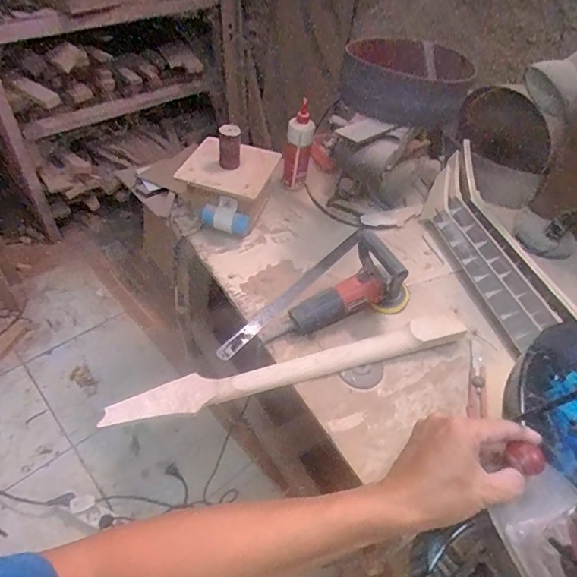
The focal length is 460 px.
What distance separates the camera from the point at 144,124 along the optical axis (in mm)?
1979

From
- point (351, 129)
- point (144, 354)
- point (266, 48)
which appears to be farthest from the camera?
point (266, 48)

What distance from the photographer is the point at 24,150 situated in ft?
5.571

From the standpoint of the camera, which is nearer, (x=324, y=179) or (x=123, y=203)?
(x=324, y=179)

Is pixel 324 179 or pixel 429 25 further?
pixel 429 25

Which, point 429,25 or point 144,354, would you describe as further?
point 144,354

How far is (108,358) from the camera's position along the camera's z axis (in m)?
1.626

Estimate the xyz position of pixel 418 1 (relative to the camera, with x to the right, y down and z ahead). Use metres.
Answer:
(0.385, -0.848, 1.351)

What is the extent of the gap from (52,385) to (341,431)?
1.162 meters

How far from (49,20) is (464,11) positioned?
1.313 m

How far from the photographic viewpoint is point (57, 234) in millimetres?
1954

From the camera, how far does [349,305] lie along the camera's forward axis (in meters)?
0.899

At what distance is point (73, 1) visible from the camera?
1402 millimetres

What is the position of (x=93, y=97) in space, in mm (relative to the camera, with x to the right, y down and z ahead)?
(-733, -719, 1720)

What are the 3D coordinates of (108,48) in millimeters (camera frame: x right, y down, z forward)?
(-612, -814, 1551)

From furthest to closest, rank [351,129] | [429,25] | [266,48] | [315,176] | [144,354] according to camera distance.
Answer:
[266,48] > [144,354] > [429,25] > [315,176] > [351,129]

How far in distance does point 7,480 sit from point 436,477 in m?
1.406

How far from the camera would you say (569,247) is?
1.122 metres

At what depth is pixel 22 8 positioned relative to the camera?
136.5cm

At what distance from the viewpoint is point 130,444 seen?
1.436m

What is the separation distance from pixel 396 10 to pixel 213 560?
1.562m

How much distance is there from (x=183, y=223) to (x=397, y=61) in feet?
2.055

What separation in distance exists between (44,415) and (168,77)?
136.5cm
